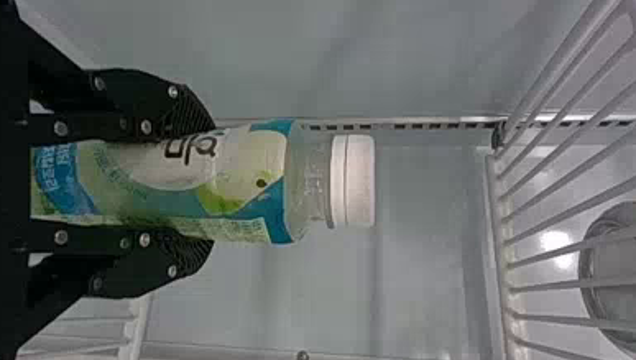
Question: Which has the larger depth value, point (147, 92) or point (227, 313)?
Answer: point (227, 313)

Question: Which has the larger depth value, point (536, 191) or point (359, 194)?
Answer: point (536, 191)

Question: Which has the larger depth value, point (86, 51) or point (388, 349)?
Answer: point (388, 349)

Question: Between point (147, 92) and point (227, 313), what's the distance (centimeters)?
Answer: ~21.7 centimetres

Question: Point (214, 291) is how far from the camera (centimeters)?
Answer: ~30.7 centimetres

